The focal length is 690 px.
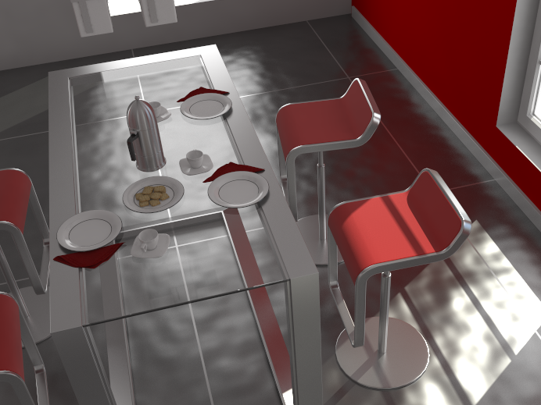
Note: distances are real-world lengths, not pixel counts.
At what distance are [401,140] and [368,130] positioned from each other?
4.60 feet

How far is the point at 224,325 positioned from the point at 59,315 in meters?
1.35

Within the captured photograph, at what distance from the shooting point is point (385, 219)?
2675 millimetres

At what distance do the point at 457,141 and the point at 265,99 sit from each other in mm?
1402

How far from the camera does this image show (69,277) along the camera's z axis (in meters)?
2.15

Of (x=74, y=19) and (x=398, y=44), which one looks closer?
(x=398, y=44)

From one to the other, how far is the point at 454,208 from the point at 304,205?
1.53 meters

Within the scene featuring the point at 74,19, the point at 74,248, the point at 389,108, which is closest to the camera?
the point at 74,248

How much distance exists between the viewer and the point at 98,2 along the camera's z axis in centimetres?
211

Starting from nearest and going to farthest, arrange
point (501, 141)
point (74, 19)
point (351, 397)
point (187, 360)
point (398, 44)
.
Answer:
point (351, 397), point (187, 360), point (501, 141), point (398, 44), point (74, 19)

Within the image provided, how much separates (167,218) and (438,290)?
1604 mm

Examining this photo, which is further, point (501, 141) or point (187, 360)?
point (501, 141)

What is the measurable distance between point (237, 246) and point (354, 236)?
0.59 meters

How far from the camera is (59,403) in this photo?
2.99 metres

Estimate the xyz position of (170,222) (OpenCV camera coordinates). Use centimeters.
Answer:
(-34, 7, 233)

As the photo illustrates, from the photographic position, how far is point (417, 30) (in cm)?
478

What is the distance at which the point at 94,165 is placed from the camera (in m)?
2.64

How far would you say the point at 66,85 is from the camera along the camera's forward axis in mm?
3174

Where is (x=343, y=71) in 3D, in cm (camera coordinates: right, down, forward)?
(55, -99, 525)

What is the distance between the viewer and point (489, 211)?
3835mm

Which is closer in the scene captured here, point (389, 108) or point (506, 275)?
point (506, 275)

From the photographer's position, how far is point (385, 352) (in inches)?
121

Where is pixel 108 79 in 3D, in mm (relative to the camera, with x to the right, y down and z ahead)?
(-737, -560, 3195)
